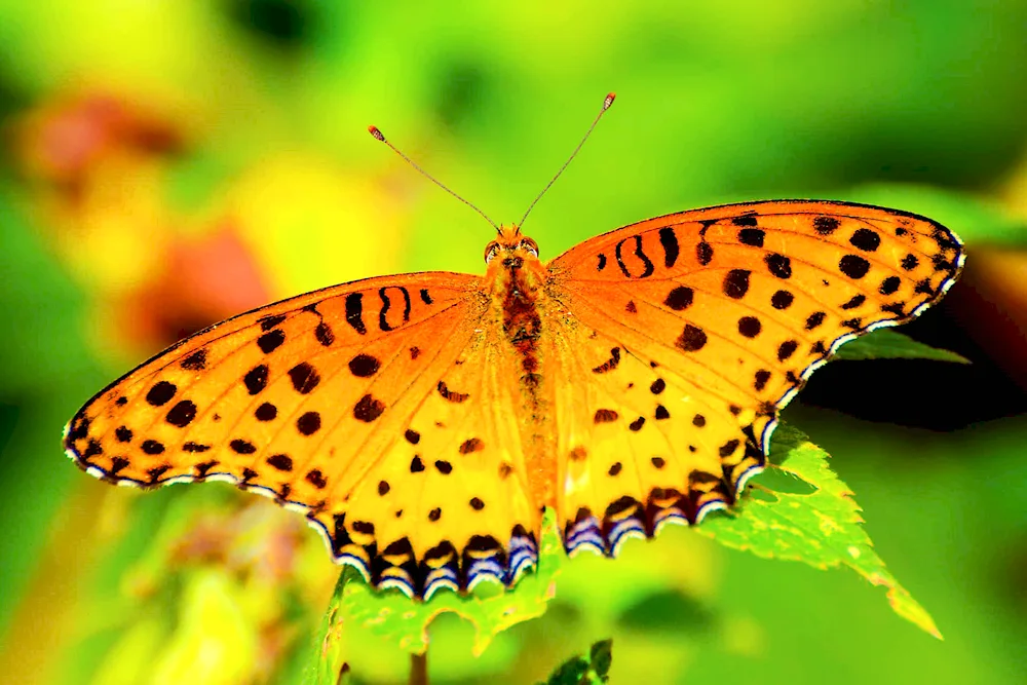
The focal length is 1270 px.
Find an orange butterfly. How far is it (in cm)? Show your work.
Location: (521, 387)
Opposite edges: (83, 467), (952, 282)
Span in pixels = sqrt((952 - 83)^2 + (467 - 282)^2) = 888 px
Real span ≈ 7.0 cm
Distance from the camera = focal length * real span / span in pixels = 1270 * 7.0 / 888 = 10.0 cm
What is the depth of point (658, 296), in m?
0.104
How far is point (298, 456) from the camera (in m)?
0.099
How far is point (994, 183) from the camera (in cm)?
15.1
